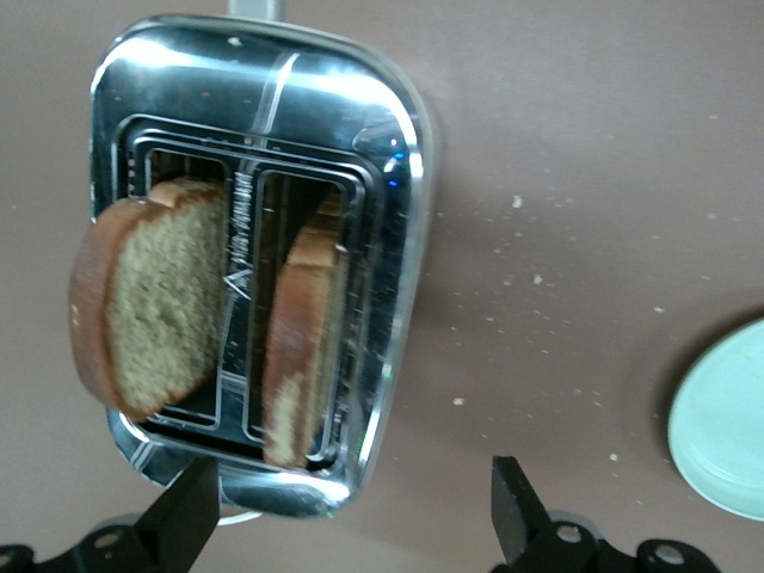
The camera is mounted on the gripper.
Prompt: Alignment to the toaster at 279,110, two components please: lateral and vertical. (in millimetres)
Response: 32mm left; 132mm up.

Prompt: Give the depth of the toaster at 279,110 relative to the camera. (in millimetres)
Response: 183mm.

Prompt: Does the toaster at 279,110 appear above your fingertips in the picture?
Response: Yes.

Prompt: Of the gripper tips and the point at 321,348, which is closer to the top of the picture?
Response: The point at 321,348.

